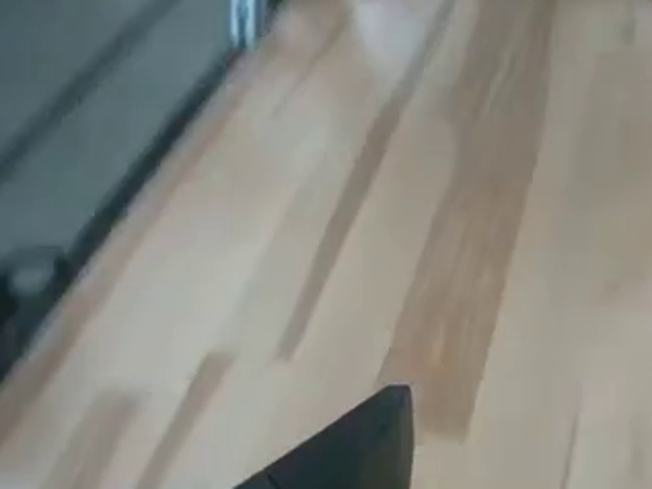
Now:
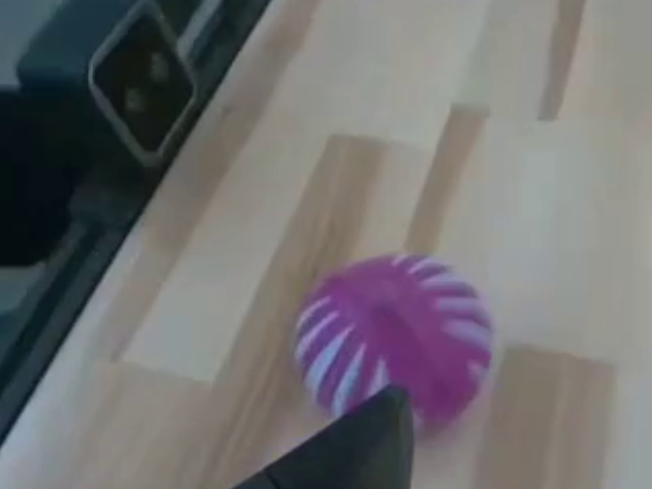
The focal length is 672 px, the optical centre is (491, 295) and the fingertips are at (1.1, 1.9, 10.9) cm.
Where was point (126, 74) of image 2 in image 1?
out of view
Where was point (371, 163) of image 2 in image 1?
[127, 413]
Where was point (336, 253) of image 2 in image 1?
out of view
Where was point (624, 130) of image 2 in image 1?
[347, 358]
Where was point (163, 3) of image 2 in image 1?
out of view
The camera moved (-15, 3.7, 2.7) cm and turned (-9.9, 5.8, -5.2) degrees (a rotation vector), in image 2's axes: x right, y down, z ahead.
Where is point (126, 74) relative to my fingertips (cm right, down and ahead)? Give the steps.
Same point in image 1: out of view, so can't triangulate
Depth ≈ 22.2 cm
Right of the camera ≈ -12.2 cm
Down from the camera ≈ -7.4 cm
From the fingertips = (right, down, depth) − fingertips = (-12.2, -7.4, 22.2) − (1.1, 1.9, 10.9) = (-13.3, -9.3, 11.3) cm
Between the fingers? no
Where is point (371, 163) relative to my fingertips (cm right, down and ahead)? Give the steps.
Same point in image 1: (127, 413)
Lens distortion: small
Corrected for the turn = (127, 413) rotated by (9.9, -5.8, 5.2) degrees = (34, 261)
Disparity in x = 34 − 371 = -337 px
Pixels from centre = 34 − 491 = -457 px
Depth = (focal length × move right − pixels from centre × move ahead) / disparity = (672 × (-15) − (-457) × 2.7) / (-337) = (-10080 − (-1233.9)) / (-337) = -8846.1 / (-337) = 26.2 cm
Right of the camera = (x − centre x) × depth / focal length = (371 − 491) × 26.2 / 672 = -4.7 cm
Down from the camera = (y − centre y) × depth / focal length = (163 − 295) × 26.2 / 672 = -5.1 cm
From the fingertips = (right, down, depth) − fingertips = (-4.7, -5.1, 26.2) − (1.1, 1.9, 10.9) = (-5.8, -7.0, 15.3) cm
Between the fingers? no
